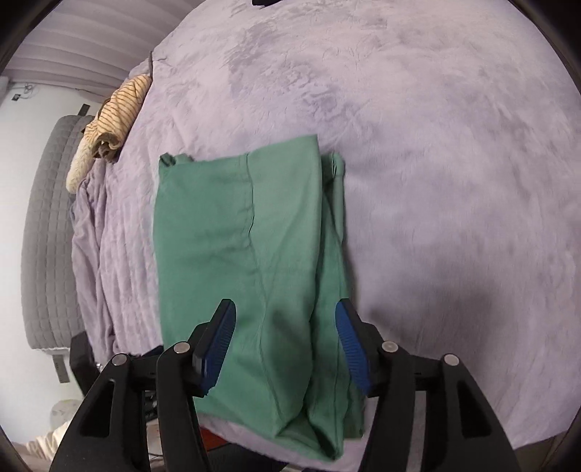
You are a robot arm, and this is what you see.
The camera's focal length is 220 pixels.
the depth at the spot at [118, 328]?

Around 502 mm.

Distance of the spot at [324, 242] from the lens?

Around 148 mm.

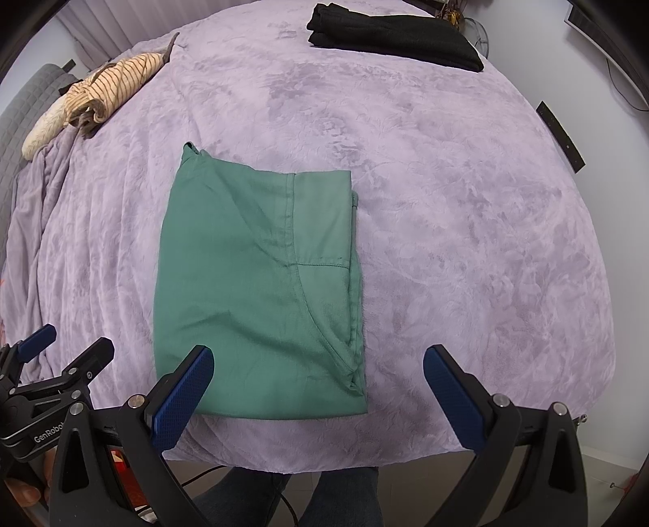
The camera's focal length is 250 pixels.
the depth at the spot at [278, 313]?

Around 246 mm.

Distance of the spot at [340, 343] from the lens?

Around 225 mm.

